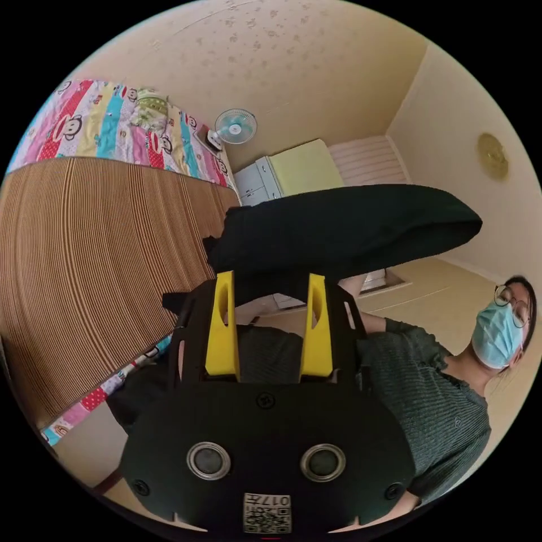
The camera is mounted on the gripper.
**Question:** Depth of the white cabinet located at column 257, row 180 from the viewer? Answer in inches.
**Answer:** 85.4 in

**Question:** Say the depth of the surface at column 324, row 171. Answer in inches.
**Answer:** 77.9 in

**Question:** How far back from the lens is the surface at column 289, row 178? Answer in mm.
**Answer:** 2111 mm

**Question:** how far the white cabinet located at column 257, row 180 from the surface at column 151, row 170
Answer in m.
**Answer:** 1.903 m

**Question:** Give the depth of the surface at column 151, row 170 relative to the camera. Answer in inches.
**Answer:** 21.9 in

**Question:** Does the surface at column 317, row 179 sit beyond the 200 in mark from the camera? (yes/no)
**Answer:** no

